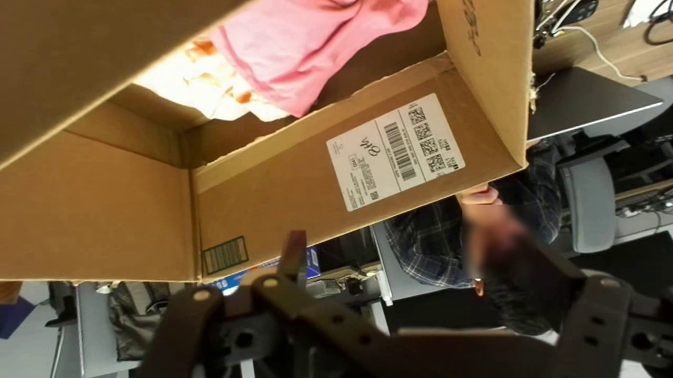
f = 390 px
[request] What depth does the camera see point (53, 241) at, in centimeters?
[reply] 38.6 centimeters.
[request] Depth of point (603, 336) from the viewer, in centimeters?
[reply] 8.6 centimeters.
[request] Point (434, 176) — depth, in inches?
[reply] 17.6 inches.
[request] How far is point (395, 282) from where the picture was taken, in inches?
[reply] 62.3 inches.
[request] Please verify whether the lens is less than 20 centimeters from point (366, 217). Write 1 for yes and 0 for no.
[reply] 0
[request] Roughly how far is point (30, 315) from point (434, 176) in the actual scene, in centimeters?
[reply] 360.7 centimeters.
